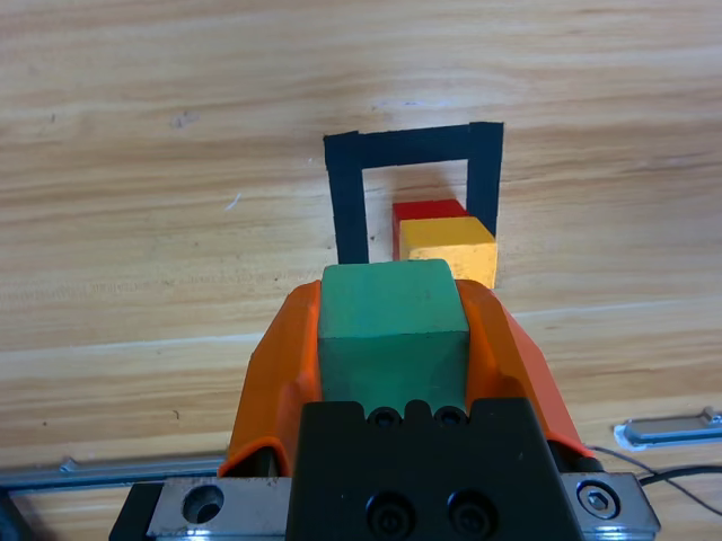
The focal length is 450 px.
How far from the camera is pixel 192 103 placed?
0.792 feet

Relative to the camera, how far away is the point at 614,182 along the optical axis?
0.268m

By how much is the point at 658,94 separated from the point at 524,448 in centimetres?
25.9

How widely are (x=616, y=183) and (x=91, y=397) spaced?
1.293ft

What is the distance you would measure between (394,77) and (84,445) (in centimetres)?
36.4

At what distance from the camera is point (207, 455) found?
0.362 metres

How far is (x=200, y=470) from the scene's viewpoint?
0.350m

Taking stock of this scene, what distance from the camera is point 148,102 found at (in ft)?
0.788

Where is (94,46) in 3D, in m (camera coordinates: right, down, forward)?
(-0.138, -0.118, 0.227)

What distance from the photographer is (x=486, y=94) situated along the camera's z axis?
24.3 cm

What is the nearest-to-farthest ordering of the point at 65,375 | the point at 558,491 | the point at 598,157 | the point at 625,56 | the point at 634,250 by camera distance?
the point at 558,491, the point at 625,56, the point at 598,157, the point at 634,250, the point at 65,375

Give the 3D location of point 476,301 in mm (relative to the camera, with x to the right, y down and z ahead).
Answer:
(32, 8, 123)

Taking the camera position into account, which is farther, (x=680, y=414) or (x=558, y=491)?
(x=680, y=414)

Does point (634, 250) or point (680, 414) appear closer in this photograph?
point (634, 250)

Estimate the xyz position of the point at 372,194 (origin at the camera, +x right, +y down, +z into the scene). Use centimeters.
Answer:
(0.8, -4.8, 26.8)

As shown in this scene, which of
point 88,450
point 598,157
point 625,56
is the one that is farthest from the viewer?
point 88,450

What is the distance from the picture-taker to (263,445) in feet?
0.280

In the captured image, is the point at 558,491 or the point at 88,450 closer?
the point at 558,491

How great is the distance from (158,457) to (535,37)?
0.400 metres

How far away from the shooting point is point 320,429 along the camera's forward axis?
0.249 ft

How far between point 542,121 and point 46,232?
1.000 feet

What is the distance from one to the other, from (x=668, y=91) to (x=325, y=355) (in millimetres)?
253

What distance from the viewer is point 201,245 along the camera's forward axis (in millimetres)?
279
